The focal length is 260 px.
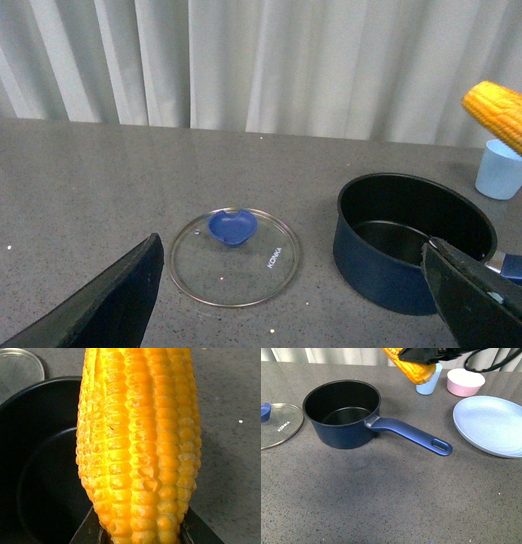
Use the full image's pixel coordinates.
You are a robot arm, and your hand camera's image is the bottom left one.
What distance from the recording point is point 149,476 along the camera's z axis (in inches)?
2.95

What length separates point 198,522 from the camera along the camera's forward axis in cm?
8.0

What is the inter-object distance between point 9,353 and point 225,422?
1.140 ft

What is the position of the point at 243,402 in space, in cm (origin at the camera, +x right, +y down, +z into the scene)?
(13.7, -5.3, 31.9)

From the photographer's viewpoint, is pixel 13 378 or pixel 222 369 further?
pixel 13 378

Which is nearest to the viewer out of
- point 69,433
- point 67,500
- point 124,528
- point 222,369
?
point 124,528

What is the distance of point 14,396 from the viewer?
255 millimetres

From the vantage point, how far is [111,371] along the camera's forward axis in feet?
0.28

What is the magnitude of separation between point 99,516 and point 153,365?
0.05 meters

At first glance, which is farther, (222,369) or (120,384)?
(222,369)

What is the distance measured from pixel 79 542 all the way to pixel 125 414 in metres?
0.04

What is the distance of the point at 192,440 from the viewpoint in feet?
0.28

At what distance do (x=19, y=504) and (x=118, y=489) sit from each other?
245mm

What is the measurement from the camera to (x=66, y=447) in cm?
31.1

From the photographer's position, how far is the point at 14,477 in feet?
0.95

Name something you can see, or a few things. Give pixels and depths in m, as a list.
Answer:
- corn [139,432]: 0.078 m

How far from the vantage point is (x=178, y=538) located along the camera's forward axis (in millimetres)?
79

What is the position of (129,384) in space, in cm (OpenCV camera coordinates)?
(0.0, -2.0, 8.2)
